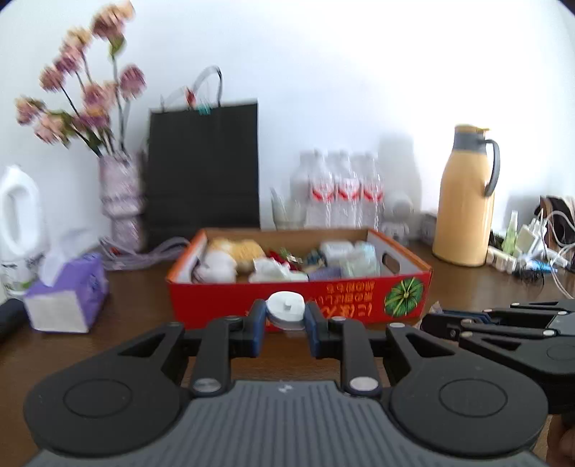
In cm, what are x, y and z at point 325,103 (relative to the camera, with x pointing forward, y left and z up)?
(60.4, -9.9, 34.0)

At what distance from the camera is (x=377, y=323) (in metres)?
0.32

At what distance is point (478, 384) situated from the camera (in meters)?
0.05

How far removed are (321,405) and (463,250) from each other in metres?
0.58

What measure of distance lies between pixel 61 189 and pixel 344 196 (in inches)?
33.05

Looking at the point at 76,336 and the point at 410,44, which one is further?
the point at 410,44

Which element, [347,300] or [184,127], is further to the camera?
[184,127]

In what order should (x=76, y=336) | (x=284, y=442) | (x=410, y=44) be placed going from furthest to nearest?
(x=410, y=44)
(x=76, y=336)
(x=284, y=442)

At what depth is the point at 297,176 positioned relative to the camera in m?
0.65

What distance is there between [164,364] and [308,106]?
65.8cm

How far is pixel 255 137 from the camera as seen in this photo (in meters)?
0.51

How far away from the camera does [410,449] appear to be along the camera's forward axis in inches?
1.40

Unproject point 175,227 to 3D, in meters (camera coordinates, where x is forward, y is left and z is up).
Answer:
(0.556, 0.243, 0.028)

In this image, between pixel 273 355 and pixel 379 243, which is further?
pixel 379 243

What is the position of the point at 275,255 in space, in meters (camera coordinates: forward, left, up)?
(0.456, 0.018, -0.027)

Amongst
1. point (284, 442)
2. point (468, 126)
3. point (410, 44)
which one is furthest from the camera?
point (410, 44)

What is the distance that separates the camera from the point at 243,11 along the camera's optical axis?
514mm

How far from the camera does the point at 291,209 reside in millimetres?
640

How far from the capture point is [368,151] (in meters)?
0.64

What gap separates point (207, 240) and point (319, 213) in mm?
273

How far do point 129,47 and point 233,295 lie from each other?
751 millimetres

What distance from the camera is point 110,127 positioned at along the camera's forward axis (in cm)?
46.7

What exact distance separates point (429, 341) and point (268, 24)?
0.75m
